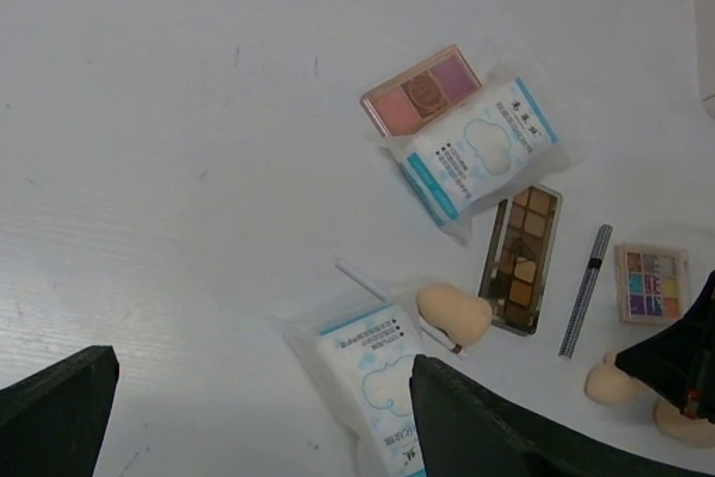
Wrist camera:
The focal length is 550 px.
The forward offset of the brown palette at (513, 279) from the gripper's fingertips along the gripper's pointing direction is 22.1 centimeters.
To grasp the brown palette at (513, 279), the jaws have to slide right.
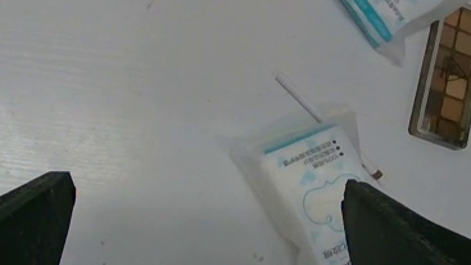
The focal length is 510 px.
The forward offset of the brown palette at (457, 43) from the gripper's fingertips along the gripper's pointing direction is 26.5 centimeters.
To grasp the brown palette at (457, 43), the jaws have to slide right.
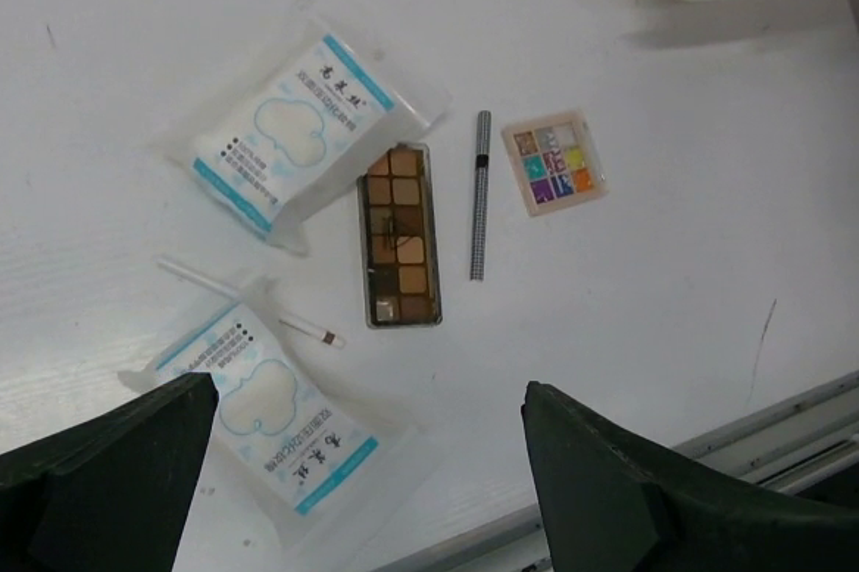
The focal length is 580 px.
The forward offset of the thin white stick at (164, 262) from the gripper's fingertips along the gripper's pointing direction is 17.4 centimeters.
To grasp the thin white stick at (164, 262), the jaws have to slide left.
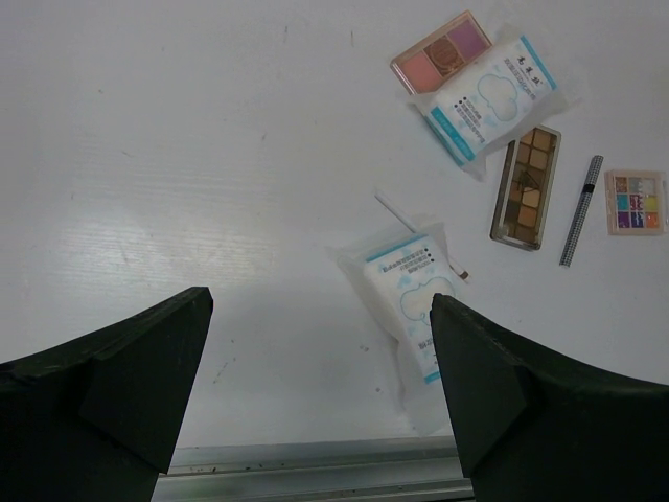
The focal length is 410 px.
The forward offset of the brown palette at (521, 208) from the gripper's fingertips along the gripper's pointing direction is 21.9 centimeters.
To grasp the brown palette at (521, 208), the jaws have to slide right.
